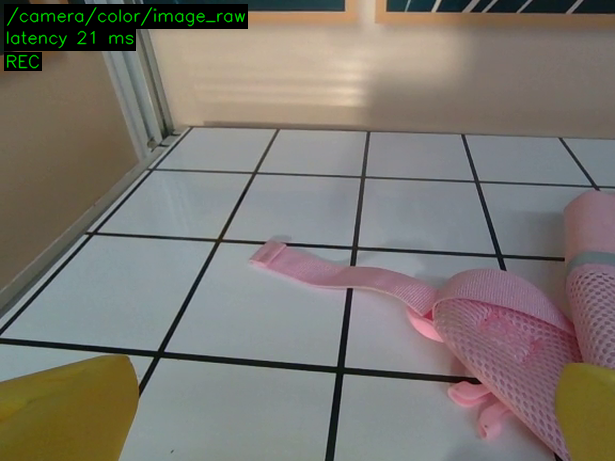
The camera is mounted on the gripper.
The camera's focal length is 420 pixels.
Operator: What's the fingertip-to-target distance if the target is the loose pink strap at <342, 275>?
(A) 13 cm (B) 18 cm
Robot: (B)
